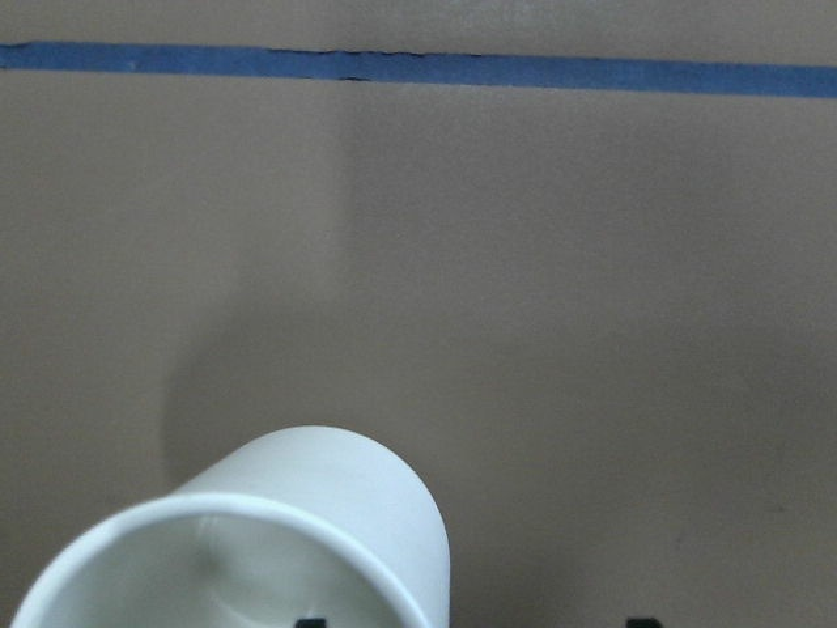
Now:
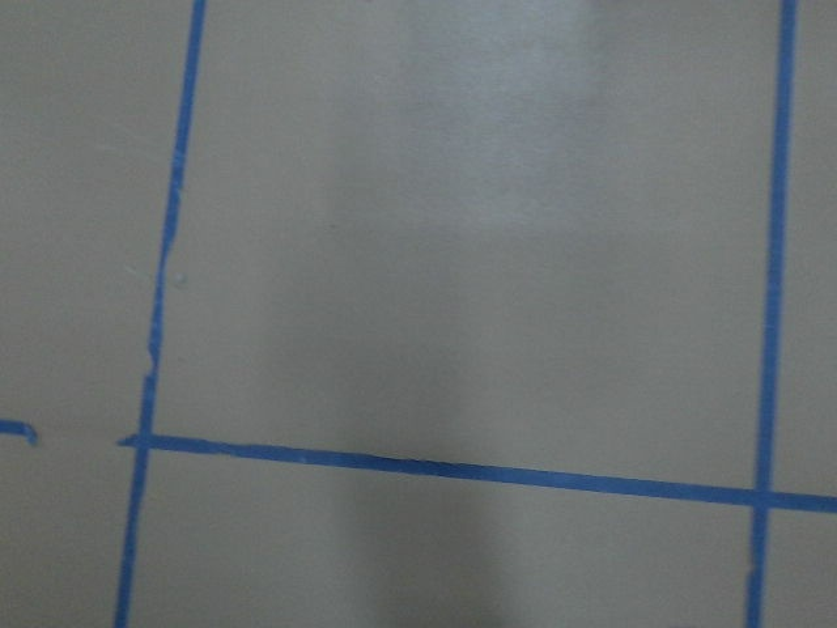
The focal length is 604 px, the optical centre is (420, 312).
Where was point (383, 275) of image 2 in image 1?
out of view
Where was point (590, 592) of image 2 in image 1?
[673, 283]
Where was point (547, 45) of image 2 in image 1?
out of view
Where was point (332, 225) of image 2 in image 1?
out of view
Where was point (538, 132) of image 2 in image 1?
out of view
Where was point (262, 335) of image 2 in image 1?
out of view
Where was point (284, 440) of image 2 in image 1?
[92, 33]
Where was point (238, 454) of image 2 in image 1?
[9, 66]
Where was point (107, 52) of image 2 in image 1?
out of view
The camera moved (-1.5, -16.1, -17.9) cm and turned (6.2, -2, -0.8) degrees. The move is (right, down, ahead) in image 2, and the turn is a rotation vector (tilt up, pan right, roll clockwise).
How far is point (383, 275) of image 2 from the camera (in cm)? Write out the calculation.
Same point in image 1: out of view, so can't triangulate
Depth ≈ 40.5 cm
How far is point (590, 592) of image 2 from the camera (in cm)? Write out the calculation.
Same point in image 1: (673, 283)
Lens distortion: small
Without the rotation = (673, 283) rotated by (-6.2, 2, 0.8) degrees = (698, 352)
Shift in y = 352 − 592 = -240 px
Pixels from centre = 352 − 312 = 40 px
Depth = (focal length × move down − pixels from centre × move ahead) ÷ shift = (604 × (-16.1) − 40 × (-17.9)) ÷ (-240) = (-9724.4 − (-716)) ÷ (-240) = -9008.4 ÷ (-240) = 37.5 cm
